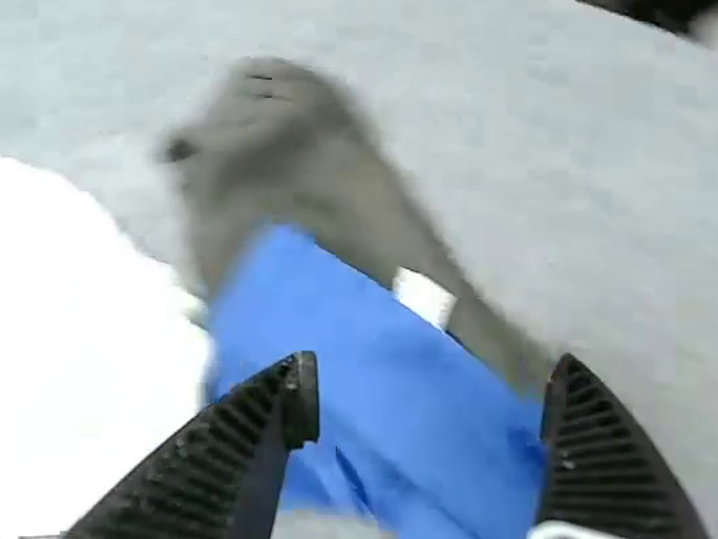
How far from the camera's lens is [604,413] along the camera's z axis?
0.105 metres

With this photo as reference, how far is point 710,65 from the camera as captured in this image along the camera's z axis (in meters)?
0.386

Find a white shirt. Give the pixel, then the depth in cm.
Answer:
(52, 341), 31.0 cm

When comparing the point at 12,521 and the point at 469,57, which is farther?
the point at 469,57

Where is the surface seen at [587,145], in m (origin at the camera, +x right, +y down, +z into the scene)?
(0.134, -0.073, 0.361)

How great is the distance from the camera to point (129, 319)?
1.038 feet

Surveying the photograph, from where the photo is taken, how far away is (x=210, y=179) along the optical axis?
343mm

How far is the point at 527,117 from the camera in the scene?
1.193 ft

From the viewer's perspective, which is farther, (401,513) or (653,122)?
(653,122)

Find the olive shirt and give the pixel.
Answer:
[303, 157]

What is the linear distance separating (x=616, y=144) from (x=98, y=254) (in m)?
0.304

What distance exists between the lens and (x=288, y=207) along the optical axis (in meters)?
0.344

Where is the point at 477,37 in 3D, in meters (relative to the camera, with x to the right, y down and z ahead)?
(0.073, -0.144, 0.379)

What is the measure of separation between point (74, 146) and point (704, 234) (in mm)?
362

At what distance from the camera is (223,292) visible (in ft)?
1.064

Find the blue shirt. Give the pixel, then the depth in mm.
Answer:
(397,408), 297 mm

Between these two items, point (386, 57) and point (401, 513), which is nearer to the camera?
point (401, 513)

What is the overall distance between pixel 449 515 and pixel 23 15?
381 mm

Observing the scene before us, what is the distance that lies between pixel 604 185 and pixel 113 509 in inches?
13.07

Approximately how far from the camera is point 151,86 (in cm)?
35.9
